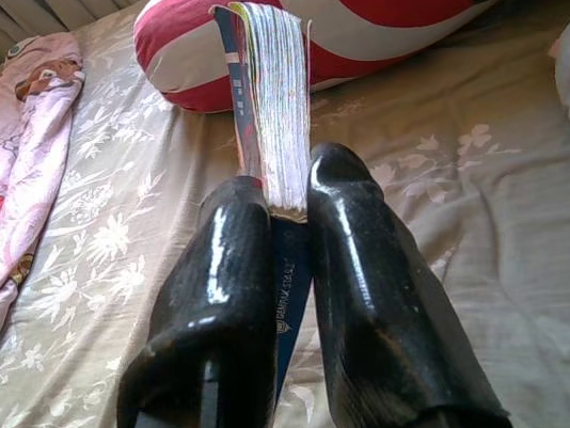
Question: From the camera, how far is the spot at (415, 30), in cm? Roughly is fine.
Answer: 53 centimetres.

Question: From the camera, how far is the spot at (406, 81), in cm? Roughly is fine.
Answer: 58 centimetres.

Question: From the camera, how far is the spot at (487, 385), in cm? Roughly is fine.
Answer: 7 centimetres.

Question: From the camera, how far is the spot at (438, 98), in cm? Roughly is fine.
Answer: 54 centimetres.

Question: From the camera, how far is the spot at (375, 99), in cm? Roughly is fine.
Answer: 59 centimetres.

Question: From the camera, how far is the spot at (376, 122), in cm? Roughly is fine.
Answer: 57 centimetres.

